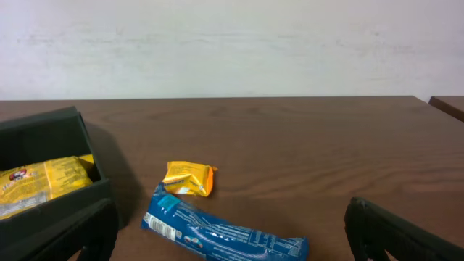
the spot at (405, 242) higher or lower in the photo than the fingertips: lower
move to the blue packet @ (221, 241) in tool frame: 0.3 inches to the left; 4.6 inches down; 3.4 inches forward
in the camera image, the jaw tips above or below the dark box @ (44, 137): below
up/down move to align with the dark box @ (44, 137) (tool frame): 3.0 inches down
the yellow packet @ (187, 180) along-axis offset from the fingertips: 7.1 inches
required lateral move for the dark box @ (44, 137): left
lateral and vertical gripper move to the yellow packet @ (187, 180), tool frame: 2.2 inches to the left; 4.6 inches down
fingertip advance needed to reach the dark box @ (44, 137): 8.7 inches
